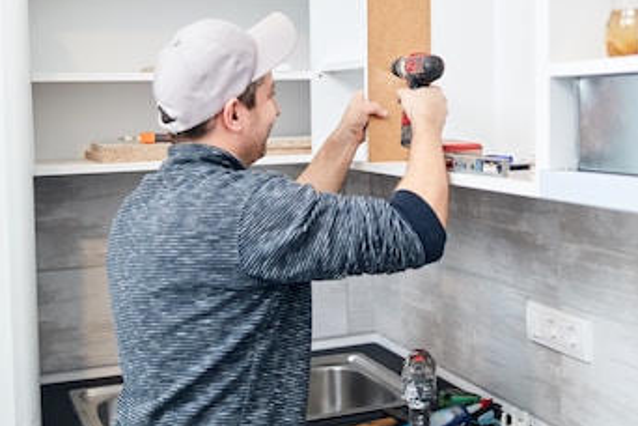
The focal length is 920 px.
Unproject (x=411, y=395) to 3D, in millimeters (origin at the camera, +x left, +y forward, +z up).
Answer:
(-178, 1796, -347)

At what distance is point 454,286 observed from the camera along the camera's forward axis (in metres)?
2.34

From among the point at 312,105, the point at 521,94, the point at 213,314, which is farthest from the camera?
the point at 312,105

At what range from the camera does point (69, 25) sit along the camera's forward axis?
2.49m

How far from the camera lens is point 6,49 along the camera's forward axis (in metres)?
1.91

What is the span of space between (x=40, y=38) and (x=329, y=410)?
1.29 metres

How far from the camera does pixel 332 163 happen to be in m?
2.01

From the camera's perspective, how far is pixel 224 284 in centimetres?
150

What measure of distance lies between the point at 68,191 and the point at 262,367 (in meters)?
1.20

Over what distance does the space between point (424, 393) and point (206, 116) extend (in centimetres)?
68

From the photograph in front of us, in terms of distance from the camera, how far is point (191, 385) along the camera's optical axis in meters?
1.55

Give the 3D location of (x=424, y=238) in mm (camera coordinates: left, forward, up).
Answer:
(-167, 1463, -39)

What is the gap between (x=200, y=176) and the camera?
1552 mm

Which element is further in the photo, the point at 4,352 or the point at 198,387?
the point at 4,352

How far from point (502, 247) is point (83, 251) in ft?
3.84

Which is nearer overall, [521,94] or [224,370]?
[224,370]

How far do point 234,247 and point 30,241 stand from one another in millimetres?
710

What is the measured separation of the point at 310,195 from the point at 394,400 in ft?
3.52

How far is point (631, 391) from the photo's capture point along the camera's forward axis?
1.70 m

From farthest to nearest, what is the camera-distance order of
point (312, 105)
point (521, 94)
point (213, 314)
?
point (312, 105) > point (521, 94) > point (213, 314)

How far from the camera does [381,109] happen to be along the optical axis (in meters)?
1.96

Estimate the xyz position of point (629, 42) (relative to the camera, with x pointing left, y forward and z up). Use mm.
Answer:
(-421, 1216, 231)

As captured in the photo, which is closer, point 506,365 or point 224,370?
point 224,370
